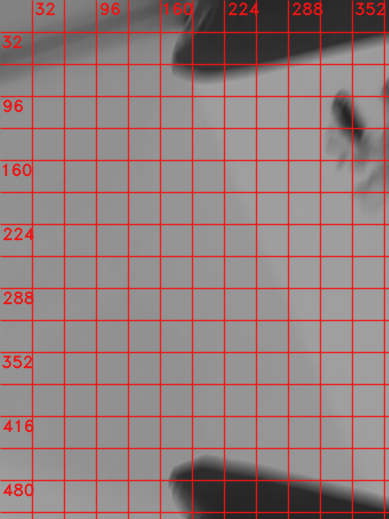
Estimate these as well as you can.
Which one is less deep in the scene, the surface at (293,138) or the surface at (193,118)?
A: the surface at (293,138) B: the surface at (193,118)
A
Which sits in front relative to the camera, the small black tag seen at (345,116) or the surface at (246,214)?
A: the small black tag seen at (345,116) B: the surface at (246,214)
A
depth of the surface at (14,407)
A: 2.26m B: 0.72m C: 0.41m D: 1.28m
B
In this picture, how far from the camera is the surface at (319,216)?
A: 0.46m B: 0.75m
B
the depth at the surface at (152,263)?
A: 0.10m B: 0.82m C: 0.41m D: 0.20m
B
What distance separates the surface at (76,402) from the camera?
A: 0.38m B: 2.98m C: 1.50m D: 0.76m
D
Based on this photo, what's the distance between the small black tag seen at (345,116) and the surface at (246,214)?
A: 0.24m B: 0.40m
A
